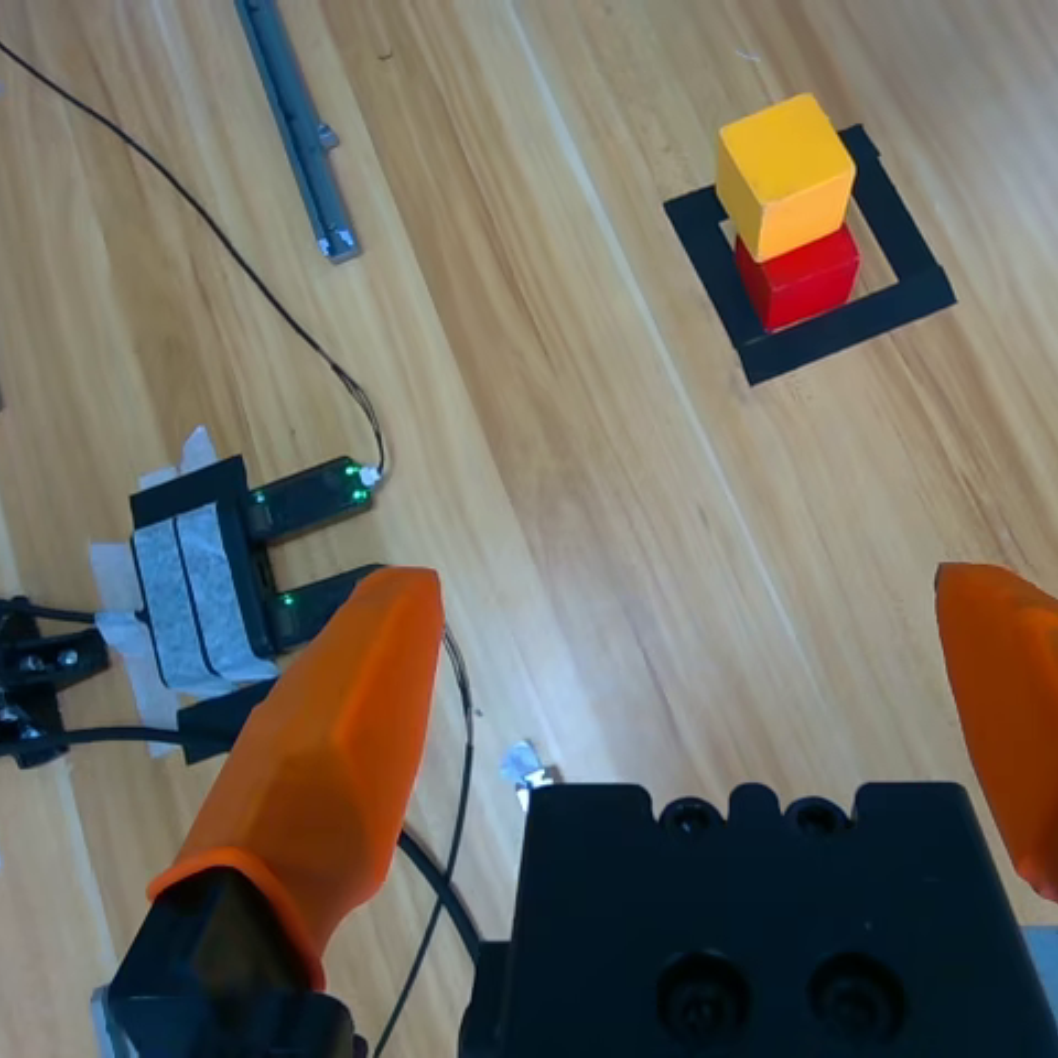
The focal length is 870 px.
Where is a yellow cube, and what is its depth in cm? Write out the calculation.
Position in the image: (781, 159)
Edge pixels: (756, 112), (812, 239)
Apparent size = sqrt((812 - 756)**2 + (239 - 112)**2) = 139 px
True size ~ 5.2 cm
Distance from the camera = focal length * true size / apparent size = 870 * 5.2 / 139 = 32.5 cm
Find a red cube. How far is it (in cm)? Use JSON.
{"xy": [805, 281], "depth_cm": 35.6}
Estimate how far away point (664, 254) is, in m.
0.404
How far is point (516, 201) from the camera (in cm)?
41.5
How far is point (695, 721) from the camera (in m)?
0.362
